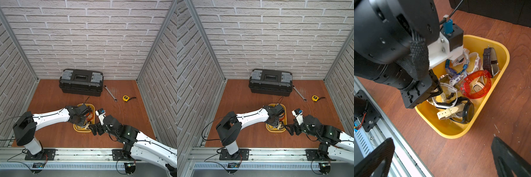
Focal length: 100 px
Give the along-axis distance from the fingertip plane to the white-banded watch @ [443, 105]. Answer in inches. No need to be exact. 6 in
